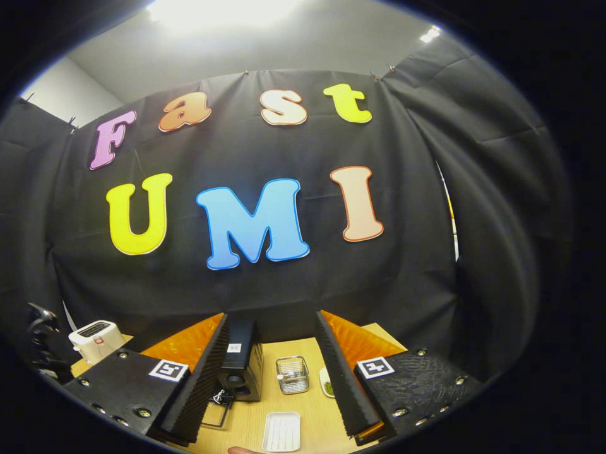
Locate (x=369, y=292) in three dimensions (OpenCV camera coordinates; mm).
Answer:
(251, 267, 673)

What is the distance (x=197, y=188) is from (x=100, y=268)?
56.3cm

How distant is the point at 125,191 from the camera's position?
519mm

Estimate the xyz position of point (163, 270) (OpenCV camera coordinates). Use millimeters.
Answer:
(-464, 169, 542)

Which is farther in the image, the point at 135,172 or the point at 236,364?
the point at 135,172

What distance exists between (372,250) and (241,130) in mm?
680

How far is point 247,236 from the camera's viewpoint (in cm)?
61.6

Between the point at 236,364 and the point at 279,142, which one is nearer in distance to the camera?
the point at 236,364

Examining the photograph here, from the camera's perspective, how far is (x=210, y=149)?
1.991 ft

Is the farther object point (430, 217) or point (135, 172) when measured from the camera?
point (430, 217)

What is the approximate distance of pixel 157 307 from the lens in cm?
52.2

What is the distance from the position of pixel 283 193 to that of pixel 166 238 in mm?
431

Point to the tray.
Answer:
[282,432]

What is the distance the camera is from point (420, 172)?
0.708 metres

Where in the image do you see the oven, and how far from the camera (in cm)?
[240, 366], 28.3 cm

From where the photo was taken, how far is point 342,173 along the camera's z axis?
69.4 centimetres

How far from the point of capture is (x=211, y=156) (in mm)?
607

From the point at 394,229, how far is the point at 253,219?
0.511 m

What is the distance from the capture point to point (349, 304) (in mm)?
658
